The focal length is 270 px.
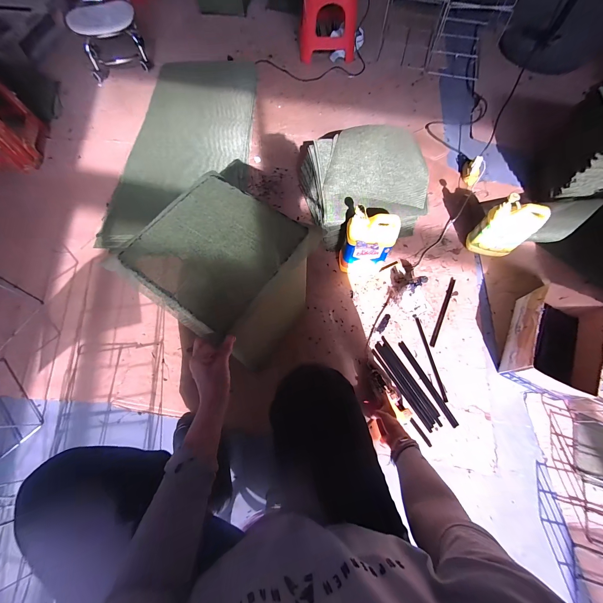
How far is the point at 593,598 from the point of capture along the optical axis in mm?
636

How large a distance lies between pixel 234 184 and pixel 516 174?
1.20 meters

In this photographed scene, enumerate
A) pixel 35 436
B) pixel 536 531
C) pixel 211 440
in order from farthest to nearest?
1. pixel 35 436
2. pixel 536 531
3. pixel 211 440

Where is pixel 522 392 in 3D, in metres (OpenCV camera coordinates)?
(0.669, 0.275, 0.829)

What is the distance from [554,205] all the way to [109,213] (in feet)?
5.24

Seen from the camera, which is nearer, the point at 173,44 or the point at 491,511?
the point at 491,511

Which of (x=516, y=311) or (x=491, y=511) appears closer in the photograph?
(x=491, y=511)

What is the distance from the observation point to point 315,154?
0.91m

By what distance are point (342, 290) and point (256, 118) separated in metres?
0.97

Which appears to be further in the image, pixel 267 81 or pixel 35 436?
pixel 267 81

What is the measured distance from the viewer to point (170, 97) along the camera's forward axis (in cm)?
124.6

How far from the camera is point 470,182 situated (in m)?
1.12

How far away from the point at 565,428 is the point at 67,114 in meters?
2.36

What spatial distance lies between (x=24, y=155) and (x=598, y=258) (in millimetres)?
2207

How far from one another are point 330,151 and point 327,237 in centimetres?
27.7

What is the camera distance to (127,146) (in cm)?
123.1

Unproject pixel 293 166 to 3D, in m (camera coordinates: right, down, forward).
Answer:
(-0.036, -0.579, 1.178)

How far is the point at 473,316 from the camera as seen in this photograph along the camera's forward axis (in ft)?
3.02

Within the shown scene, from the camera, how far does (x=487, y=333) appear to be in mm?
898

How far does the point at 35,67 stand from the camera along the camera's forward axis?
4.768 ft

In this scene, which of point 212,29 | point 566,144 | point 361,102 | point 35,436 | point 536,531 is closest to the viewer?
point 536,531

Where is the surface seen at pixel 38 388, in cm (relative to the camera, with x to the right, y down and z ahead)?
(-79.4, 26.4, 82.9)

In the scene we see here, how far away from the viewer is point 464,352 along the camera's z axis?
2.863ft
